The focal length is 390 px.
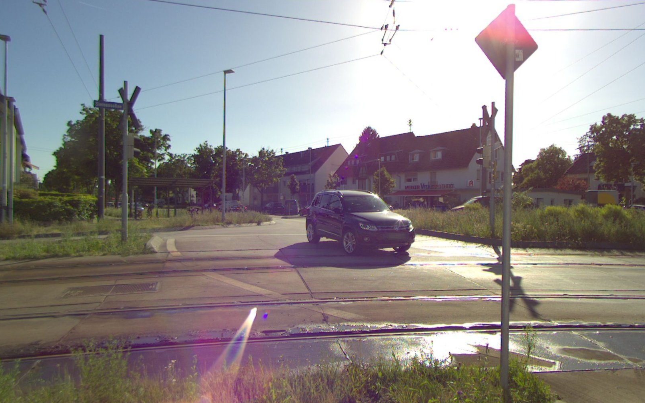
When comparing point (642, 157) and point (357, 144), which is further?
point (357, 144)

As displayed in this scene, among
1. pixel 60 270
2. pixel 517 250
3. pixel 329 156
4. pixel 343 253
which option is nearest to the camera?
pixel 60 270

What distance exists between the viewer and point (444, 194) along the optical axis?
44.6 metres

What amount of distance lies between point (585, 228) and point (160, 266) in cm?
1273

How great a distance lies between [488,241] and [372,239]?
14.8 ft

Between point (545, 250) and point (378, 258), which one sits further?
point (545, 250)

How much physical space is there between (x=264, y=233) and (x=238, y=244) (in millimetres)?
3049

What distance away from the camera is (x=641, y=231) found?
12145 millimetres

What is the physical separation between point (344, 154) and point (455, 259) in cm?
6682

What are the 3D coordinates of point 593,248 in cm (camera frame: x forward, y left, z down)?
(1093, -760, 128)

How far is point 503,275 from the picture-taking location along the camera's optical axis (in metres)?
7.34

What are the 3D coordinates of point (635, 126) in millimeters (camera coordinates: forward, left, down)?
(40782, -32854, -7550)

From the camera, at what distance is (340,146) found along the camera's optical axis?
74909 millimetres

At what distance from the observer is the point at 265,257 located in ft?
31.2

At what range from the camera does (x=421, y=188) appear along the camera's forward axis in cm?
4925

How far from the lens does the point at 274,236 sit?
13.6 metres

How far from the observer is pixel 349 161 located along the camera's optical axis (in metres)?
65.1

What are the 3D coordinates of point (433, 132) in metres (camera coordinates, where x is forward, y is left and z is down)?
(55.13, -15.57, -9.41)

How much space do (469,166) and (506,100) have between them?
45781mm

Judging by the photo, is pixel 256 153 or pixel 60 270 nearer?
pixel 60 270

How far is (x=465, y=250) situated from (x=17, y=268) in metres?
10.5

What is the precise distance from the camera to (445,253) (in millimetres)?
10221

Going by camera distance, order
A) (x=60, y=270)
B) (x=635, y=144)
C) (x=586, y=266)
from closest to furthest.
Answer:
(x=60, y=270) → (x=586, y=266) → (x=635, y=144)
